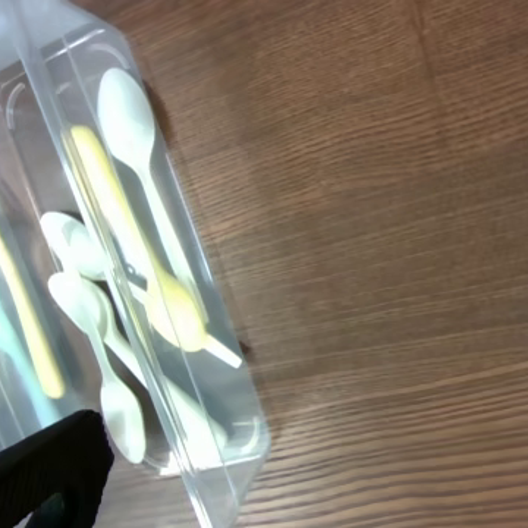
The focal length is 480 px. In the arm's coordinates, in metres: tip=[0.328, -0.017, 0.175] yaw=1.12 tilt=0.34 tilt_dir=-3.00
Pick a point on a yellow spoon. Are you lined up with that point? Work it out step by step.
Yellow spoon: at (173, 314)
Where the gripper would land: (401, 276)
Error right in the image ≈ -0.138 m
Error up in the image ≈ -0.028 m
Image right, in the arm's axes = (cos(yaw), sin(yaw)) = (cos(1.12), sin(1.12)) = (0.436, 0.900)
Image up, in the arm's axes = (-sin(yaw), cos(yaw)) = (-0.900, 0.436)
Move = error right * image right + error up * image up = -0.138 * (0.436, 0.900) + (-0.028) * (-0.900, 0.436) = (-0.035, -0.136) m
New position = tip + move = (0.328, -0.017) + (-0.035, -0.136) = (0.293, -0.153) m
Length of the move = sqrt((-0.035)^2 + (-0.136)^2) = 0.140 m
Lined up (within 0.02 m)? 0.140 >= 0.02, so no
